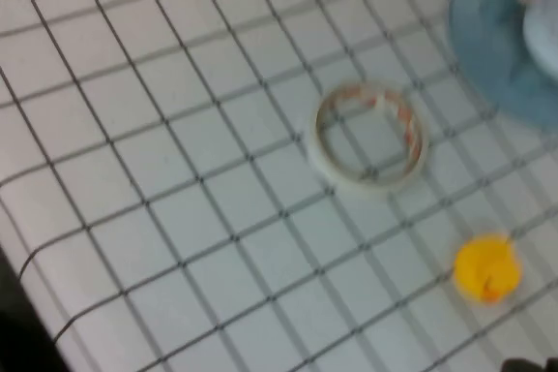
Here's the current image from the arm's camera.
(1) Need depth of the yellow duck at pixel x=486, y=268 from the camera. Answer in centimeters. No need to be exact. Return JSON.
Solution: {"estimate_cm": 40}
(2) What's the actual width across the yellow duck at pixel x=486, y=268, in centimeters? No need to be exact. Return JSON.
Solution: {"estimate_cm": 4}
